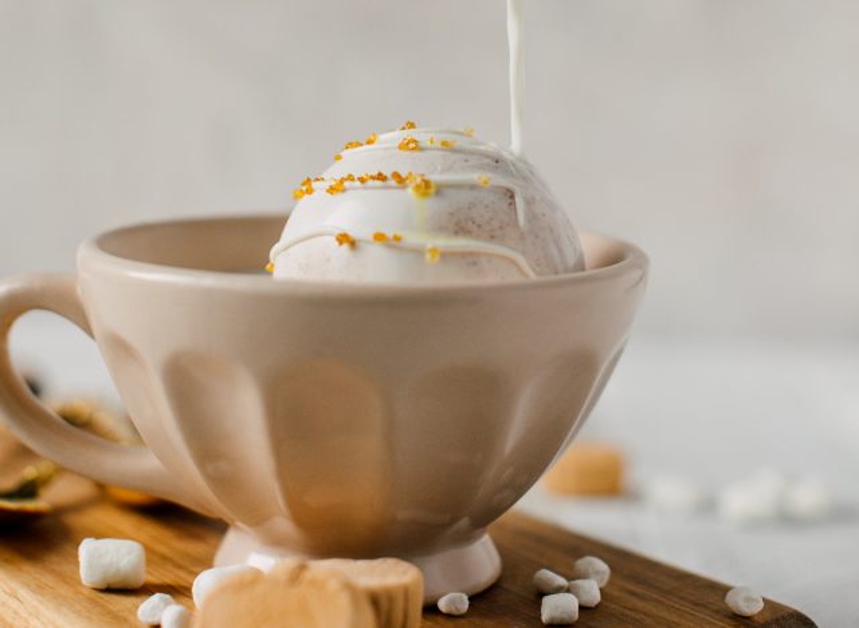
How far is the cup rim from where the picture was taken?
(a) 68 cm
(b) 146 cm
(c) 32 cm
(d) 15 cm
(c) 32 cm

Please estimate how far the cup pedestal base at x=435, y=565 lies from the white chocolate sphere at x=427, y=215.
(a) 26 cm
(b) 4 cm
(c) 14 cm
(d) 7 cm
(d) 7 cm

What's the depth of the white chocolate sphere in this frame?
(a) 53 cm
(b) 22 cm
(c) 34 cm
(c) 34 cm

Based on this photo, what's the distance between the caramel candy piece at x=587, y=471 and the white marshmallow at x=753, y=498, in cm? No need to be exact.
5 cm.

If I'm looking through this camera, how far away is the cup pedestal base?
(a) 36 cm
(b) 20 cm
(a) 36 cm

